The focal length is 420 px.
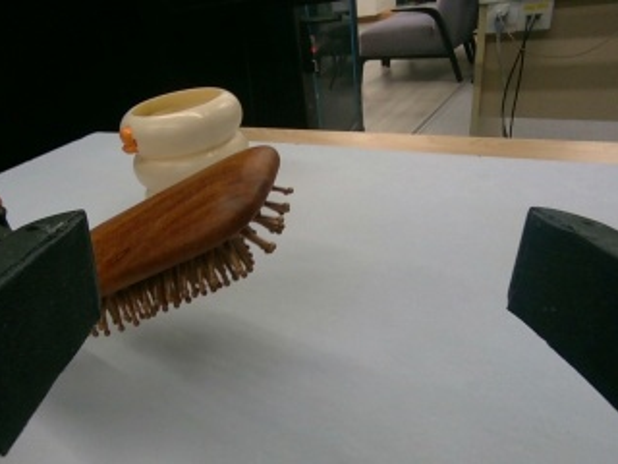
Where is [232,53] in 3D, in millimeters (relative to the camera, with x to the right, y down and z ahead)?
(-283, -659, 1526)

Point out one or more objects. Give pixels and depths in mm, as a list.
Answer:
- cream cup (180, 136): 313 mm
- raised brush (184, 223): 169 mm

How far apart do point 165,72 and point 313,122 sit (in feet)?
2.036

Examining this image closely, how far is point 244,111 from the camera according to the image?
5.392ft

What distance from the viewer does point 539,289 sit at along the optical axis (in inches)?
3.50

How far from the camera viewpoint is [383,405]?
19.6cm

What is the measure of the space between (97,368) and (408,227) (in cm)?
23.1

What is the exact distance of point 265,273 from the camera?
0.960 ft

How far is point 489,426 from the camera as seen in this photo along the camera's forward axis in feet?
0.597

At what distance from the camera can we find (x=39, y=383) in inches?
2.57

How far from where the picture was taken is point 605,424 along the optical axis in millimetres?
178

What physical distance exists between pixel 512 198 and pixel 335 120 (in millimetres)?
1777

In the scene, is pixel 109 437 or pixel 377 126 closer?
pixel 109 437

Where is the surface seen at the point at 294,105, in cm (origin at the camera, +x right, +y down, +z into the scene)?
(-6.0, -49.8, 165.3)

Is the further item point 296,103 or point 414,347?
point 296,103

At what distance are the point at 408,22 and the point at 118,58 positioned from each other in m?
2.508

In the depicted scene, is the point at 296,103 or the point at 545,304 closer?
the point at 545,304

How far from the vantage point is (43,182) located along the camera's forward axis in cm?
51.2
